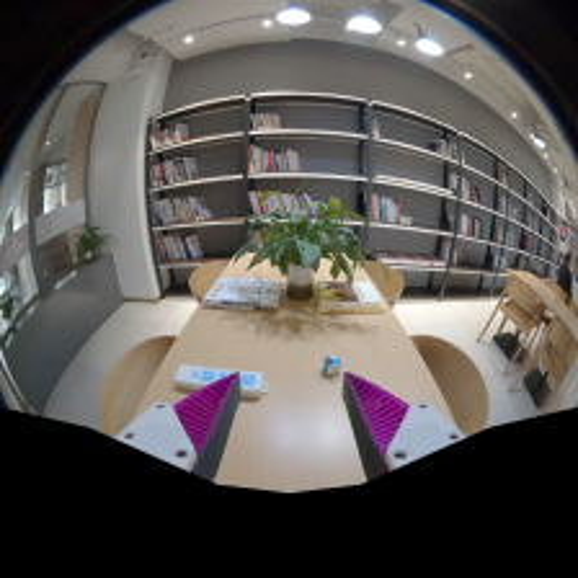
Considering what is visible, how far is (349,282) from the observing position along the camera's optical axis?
0.684m

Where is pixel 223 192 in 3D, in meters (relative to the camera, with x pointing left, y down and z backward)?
(0.677, -0.981, -2.095)

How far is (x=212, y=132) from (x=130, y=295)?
2086 mm

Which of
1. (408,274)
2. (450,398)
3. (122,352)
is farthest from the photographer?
(408,274)

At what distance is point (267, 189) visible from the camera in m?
2.076

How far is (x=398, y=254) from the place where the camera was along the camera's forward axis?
227.6 cm

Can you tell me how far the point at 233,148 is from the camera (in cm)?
188.7

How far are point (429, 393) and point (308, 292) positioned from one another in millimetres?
519

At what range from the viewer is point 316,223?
2.180 ft

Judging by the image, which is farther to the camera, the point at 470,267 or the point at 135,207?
the point at 470,267

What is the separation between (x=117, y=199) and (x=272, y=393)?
8.240 ft

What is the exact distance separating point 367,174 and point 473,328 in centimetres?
189.0

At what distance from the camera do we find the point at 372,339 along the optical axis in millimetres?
597

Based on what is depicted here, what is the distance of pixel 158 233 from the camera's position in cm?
214.9

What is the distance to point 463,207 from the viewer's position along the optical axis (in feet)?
6.335

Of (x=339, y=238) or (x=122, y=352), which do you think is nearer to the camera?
(x=339, y=238)

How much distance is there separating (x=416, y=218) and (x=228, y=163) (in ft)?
6.822

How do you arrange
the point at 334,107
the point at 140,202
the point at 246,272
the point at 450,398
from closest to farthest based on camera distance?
the point at 450,398 → the point at 246,272 → the point at 334,107 → the point at 140,202

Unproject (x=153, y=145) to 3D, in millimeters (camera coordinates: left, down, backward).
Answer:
(1383, -1449, -1614)

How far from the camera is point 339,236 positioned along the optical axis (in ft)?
1.959

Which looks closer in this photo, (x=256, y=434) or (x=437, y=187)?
(x=256, y=434)

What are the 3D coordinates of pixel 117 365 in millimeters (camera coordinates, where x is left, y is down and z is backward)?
(492, 220, -472)

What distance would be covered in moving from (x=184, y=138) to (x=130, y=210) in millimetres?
932
